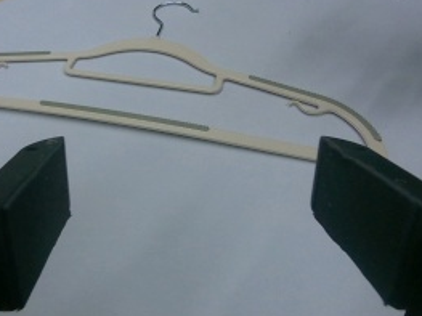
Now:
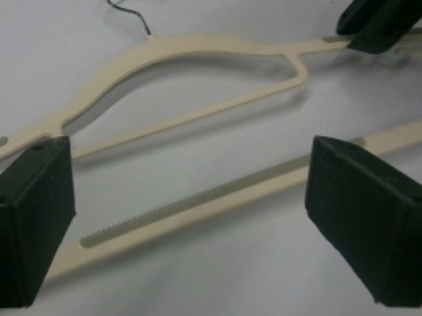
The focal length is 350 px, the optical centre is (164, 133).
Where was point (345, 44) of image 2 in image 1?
moved
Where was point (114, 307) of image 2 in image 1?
[129, 234]
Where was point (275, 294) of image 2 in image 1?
[234, 227]
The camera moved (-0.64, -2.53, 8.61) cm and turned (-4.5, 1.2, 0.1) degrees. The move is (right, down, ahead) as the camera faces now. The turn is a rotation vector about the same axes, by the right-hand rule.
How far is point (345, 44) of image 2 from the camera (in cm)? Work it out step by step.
Match in image 1: it moved, so can't triangulate
Depth: about 22.5 cm
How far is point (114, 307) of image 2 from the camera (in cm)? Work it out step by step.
Match in image 1: (129, 234)
Lens distortion: small
With the camera's turn undone = (129, 234) rotated by (4.5, -1.2, -0.1) degrees = (122, 205)
Shift in y = 205 - 307 = -102 px
Pixels from centre = 205 - 133 = 72 px
Depth = (focal length * move down - pixels from centre * move ahead) / shift = (350 * (-2.53) - 72 * 8.61) / (-102) = (-885.5 - 619.92) / (-102) = -1505.42 / (-102) = 14.8 cm
